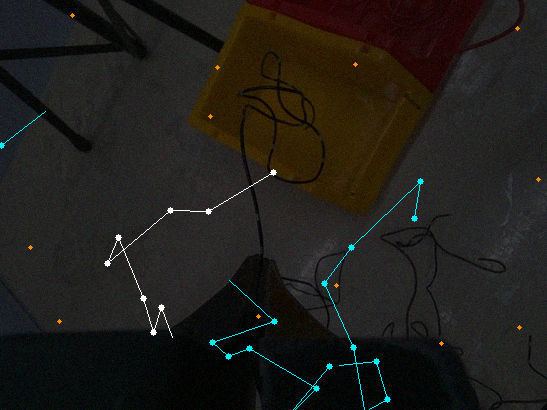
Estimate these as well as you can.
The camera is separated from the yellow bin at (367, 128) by 32.5 cm.
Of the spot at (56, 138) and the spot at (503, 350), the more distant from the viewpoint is the spot at (56, 138).
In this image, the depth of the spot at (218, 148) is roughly 38.6 cm.
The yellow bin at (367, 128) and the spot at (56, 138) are 44.4 cm apart.
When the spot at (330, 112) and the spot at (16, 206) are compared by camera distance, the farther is the spot at (16, 206).
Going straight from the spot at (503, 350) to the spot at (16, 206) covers 65.2 cm.
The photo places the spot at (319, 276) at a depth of 33.9 cm.
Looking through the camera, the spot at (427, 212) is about 30.5 cm away.
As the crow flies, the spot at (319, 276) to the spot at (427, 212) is 12.1 cm.
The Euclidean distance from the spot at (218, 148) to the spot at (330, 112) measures 13.4 cm.
